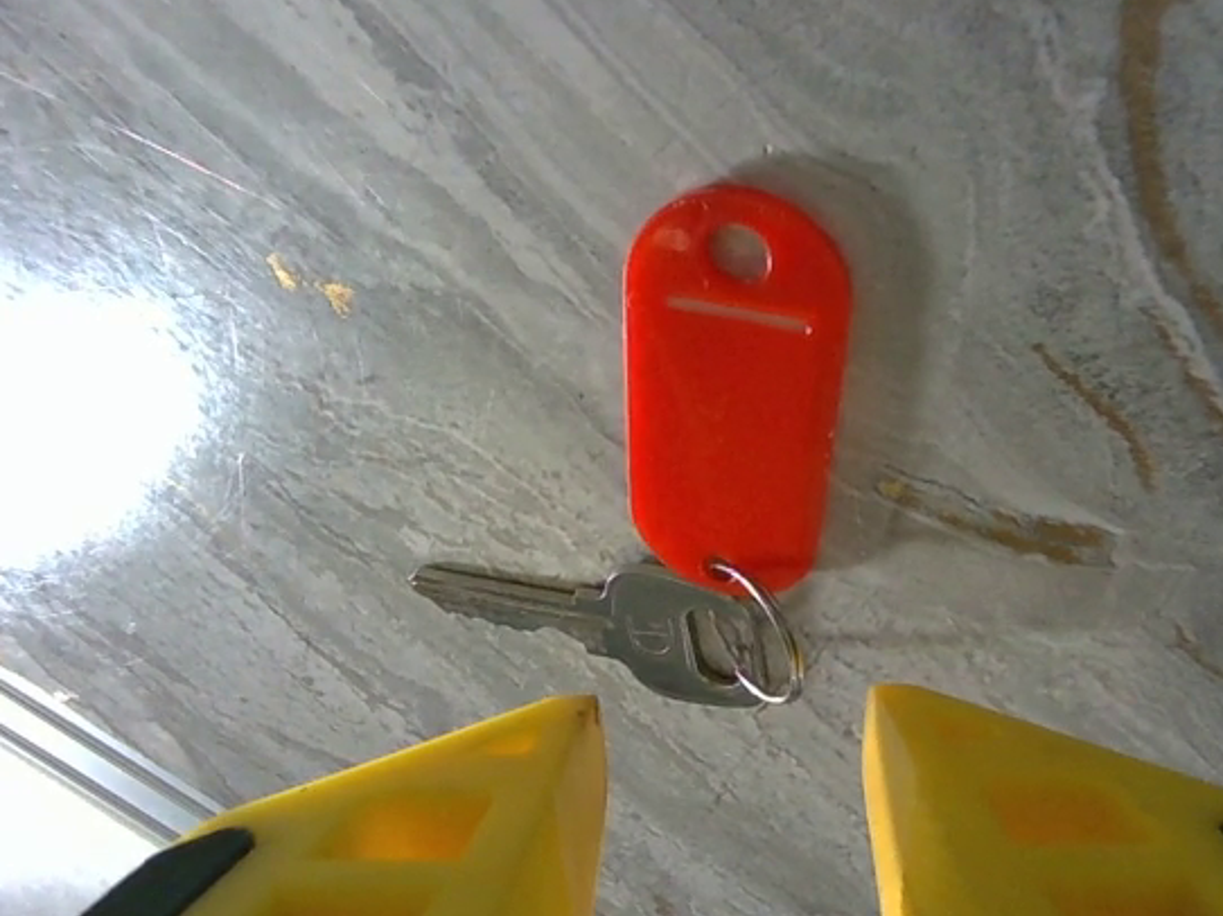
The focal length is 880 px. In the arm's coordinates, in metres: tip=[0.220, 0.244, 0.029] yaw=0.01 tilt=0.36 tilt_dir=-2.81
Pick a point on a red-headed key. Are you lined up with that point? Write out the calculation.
Red-headed key: at (734, 386)
Spot straight below the gripper: (778, 624)
Offset right in the image ≈ -0.005 m
Offset up in the image ≈ 0.034 m
Image right, in the arm's axes = (cos(yaw), sin(yaw)) = (cos(0.01), sin(0.01)) = (1.000, 0.010)
Image up, in the arm's axes = (-sin(yaw), cos(yaw)) = (-0.010, 1.000)
Move = offset right * image right + offset up * image up = -0.005 * (1.000, 0.010) + 0.034 * (-0.010, 1.000) = (-0.005, 0.034) m
Goal = tip + move = (0.220, 0.244) + (-0.005, 0.034) = (0.215, 0.278) m
Length of the move = sqrt((-0.005)^2 + 0.034^2) = 0.034 m
Lined up (within 0.02 m)? 0.034 >= 0.02, so no
